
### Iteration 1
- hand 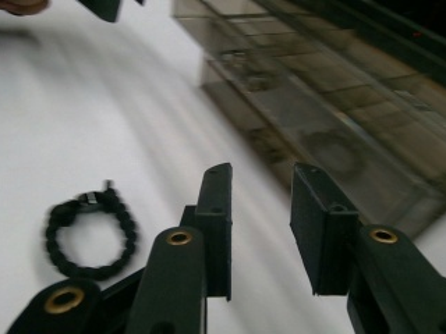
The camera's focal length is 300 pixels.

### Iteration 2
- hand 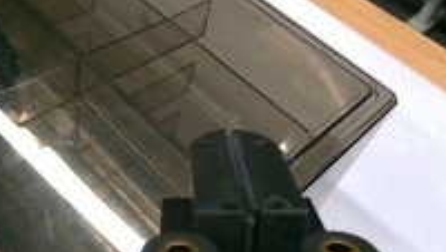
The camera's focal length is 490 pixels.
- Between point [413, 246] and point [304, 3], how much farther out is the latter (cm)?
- 13.3 centimeters.
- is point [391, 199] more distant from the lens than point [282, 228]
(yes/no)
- Yes.
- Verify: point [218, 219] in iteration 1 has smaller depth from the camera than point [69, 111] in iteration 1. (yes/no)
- Yes.
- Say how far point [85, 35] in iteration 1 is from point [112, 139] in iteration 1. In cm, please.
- 17.8 centimeters.
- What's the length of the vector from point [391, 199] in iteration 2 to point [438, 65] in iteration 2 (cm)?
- 17.2 centimeters.
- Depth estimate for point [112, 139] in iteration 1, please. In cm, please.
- 24.0 centimeters.
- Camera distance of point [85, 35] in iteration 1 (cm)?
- 34.5 centimeters.
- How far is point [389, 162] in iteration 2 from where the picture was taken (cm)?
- 28.5 centimeters.
